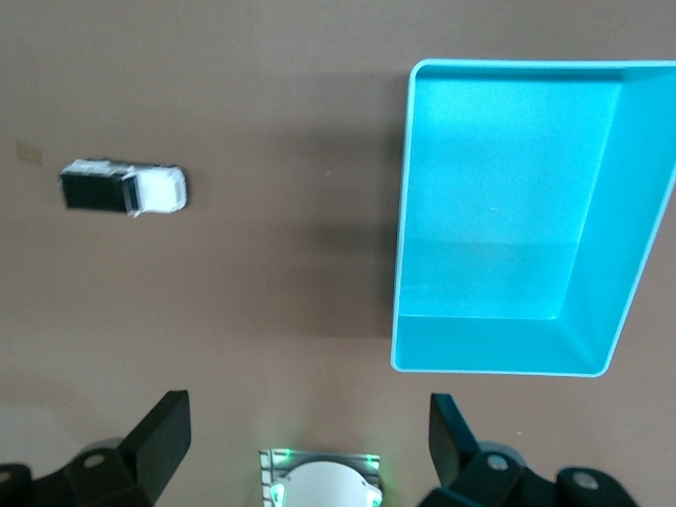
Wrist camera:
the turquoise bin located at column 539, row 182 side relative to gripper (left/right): right
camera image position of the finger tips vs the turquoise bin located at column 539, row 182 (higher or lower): lower
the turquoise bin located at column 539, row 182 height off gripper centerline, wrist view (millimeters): up: 108
